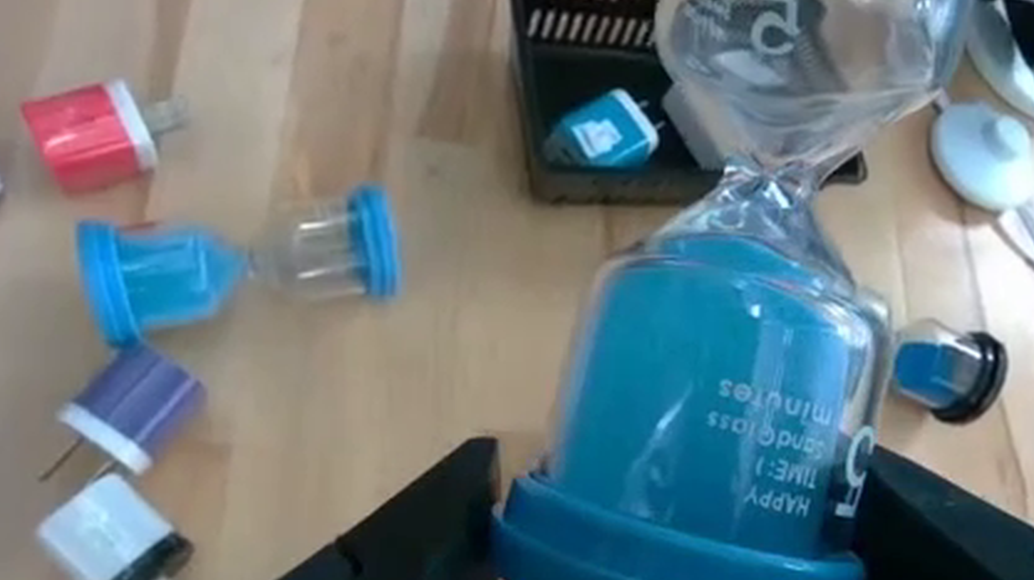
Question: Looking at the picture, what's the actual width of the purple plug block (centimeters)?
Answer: about 3.0 centimeters

